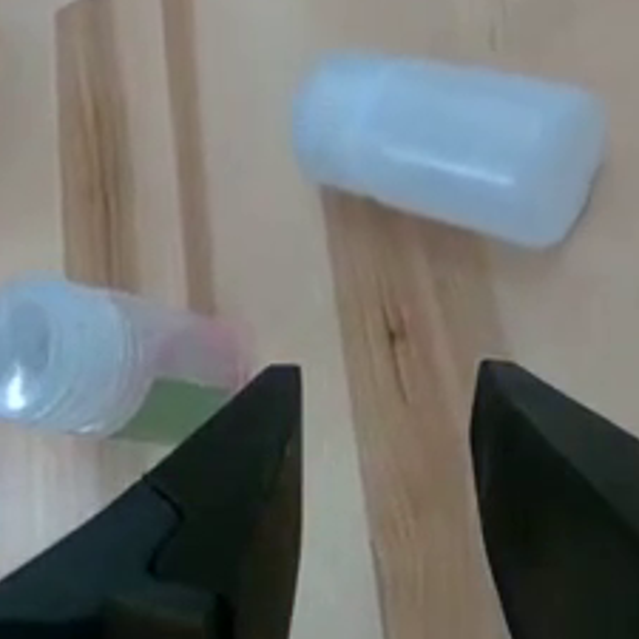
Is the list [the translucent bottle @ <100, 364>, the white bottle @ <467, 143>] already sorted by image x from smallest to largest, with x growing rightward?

yes

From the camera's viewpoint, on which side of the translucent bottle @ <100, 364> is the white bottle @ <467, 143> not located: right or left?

left

